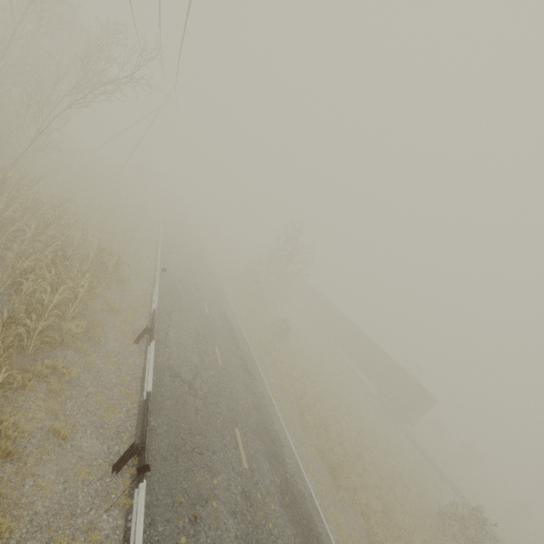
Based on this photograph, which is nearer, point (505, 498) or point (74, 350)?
point (74, 350)

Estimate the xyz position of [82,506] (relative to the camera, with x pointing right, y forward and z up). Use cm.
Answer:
(-384, 550, -474)

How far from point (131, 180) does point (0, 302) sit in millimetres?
34598

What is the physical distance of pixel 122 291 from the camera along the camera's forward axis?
1326 cm

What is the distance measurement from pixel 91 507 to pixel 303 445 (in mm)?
10206

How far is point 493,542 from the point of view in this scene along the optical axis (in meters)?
14.8

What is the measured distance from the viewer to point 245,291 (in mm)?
31562

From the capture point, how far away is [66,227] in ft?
41.8

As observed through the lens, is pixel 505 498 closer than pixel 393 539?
No

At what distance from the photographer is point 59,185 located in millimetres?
18312

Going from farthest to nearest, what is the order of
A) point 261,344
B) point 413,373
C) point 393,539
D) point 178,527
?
point 413,373 > point 261,344 > point 393,539 > point 178,527

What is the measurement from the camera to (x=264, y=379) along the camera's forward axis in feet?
53.0

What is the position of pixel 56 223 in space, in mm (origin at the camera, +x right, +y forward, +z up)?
(-9710, 12258, 2164)

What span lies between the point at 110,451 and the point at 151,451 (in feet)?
3.35

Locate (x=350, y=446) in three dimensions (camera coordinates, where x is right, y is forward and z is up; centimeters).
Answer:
(491, 1698, -1091)

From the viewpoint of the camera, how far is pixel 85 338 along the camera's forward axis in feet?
30.1

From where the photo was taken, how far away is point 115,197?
81.4ft

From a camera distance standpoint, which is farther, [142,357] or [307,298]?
[307,298]

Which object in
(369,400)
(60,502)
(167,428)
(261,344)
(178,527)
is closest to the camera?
(60,502)

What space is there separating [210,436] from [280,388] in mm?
8673
